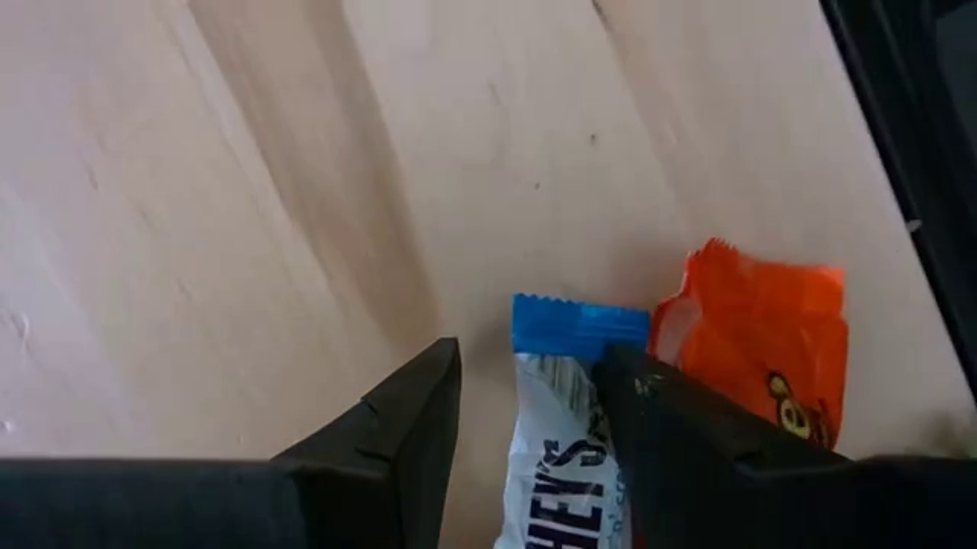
[request] distance left right from fingers to the orange candy packet @ (751, 328) in cm? Just the number. Count right as positive.
[reply] 4.5
[request] Camera distance of the orange candy packet @ (751, 328) in cm? Just the number.
[reply] 10.3
[request] how much up/down does the arm need to go, in the gripper's frame, to face the orange candy packet @ (751, 328) straight on
Give it in cm. Just the number. Count down as positive.
[reply] -1.0
